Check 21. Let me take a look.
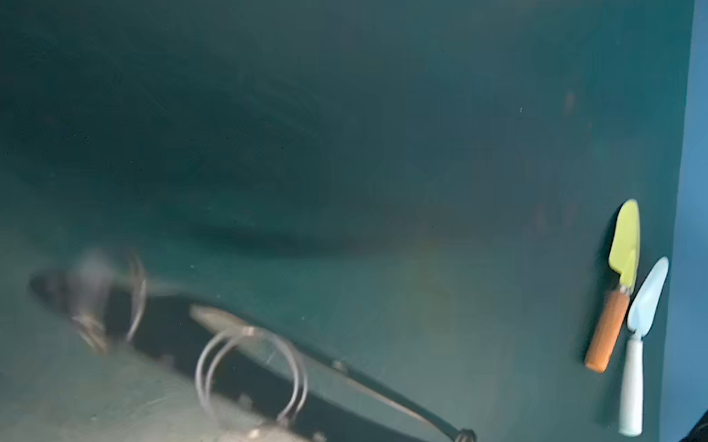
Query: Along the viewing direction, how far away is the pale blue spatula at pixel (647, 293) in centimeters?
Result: 46.7
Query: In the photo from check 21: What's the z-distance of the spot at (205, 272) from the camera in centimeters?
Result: 22.2
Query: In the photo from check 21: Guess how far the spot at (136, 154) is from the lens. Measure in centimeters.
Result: 21.0
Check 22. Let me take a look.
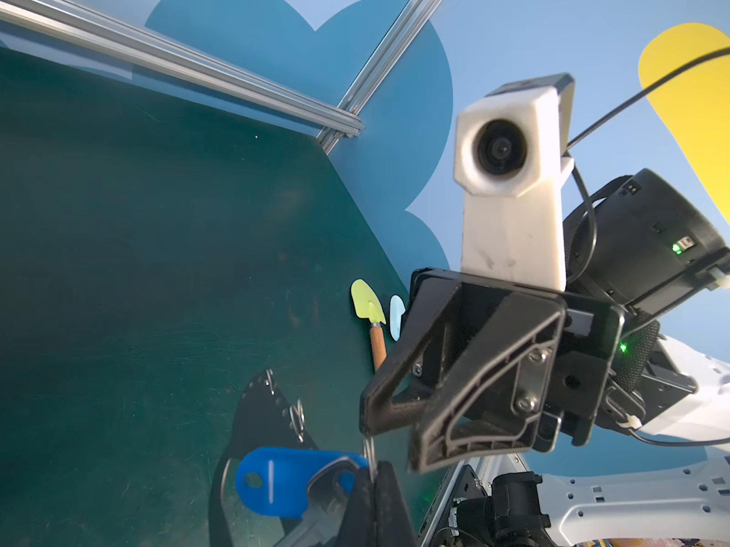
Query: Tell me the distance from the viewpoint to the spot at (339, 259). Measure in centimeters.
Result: 58.2
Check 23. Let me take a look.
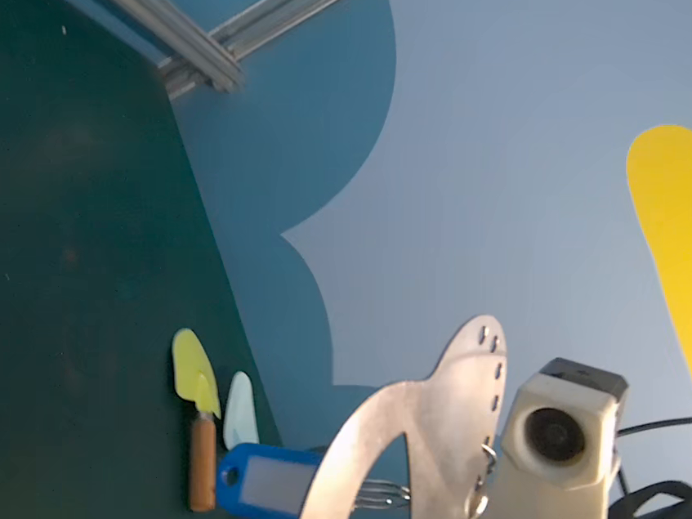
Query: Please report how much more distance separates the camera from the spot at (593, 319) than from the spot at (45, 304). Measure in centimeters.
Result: 28.3
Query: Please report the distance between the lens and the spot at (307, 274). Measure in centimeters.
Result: 75.2
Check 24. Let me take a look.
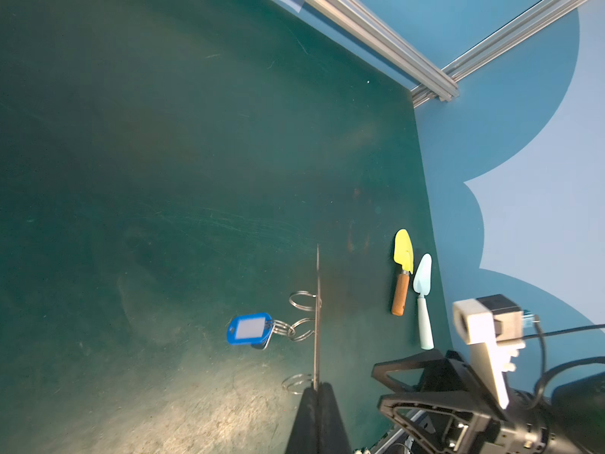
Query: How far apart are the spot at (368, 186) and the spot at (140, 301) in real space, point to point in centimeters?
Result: 42.1
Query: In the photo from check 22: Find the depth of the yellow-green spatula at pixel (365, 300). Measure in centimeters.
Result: 55.6
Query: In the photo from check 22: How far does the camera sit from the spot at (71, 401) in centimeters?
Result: 24.6
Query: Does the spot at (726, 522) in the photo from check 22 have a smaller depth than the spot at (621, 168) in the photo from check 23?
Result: Yes.
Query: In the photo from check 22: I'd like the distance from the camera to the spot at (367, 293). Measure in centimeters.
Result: 57.5
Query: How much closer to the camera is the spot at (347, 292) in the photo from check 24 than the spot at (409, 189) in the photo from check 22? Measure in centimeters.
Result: 27.9
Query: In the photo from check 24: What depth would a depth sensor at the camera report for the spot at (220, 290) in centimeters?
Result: 30.8
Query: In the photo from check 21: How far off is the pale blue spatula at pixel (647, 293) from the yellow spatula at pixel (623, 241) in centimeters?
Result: 8.2
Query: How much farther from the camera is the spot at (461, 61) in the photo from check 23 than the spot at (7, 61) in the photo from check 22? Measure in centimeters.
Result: 36.6
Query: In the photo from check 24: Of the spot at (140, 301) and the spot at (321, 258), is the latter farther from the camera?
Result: Yes.
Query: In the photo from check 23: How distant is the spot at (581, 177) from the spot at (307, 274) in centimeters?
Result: 35.9
